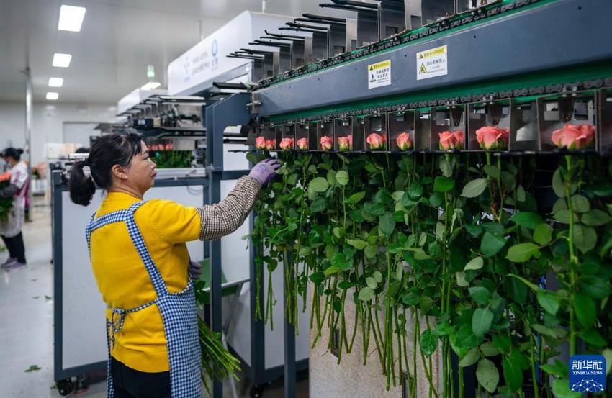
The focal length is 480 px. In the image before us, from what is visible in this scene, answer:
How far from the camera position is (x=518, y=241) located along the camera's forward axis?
1053 millimetres

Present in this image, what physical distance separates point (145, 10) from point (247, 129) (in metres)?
4.55

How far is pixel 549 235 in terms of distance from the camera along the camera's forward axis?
3.11 feet

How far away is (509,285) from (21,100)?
16717mm

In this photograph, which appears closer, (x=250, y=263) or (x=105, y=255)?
(x=105, y=255)

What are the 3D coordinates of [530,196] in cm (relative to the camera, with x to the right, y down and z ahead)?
(50, -1, 108)

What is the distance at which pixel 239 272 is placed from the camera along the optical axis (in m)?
3.13

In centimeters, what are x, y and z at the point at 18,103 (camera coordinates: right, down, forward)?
(-893, -297, 1496)

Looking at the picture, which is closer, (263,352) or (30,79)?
(263,352)

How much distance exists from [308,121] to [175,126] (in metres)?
2.77

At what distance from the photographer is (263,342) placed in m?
2.84

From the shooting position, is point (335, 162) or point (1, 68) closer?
point (335, 162)

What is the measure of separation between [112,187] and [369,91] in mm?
935

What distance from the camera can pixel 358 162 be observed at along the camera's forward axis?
61.2 inches

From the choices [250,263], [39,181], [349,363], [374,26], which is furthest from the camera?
[39,181]

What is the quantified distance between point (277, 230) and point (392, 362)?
62cm

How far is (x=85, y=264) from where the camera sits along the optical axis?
9.43ft

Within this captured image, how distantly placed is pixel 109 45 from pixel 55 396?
20.1 feet

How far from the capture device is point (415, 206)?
128 centimetres

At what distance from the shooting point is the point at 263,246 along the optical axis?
2.46m

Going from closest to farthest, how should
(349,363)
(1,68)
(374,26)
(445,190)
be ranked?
1. (445,190)
2. (374,26)
3. (349,363)
4. (1,68)

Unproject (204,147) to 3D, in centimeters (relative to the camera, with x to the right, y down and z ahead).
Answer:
(-86, -44, 411)

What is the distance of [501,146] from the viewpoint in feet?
3.34
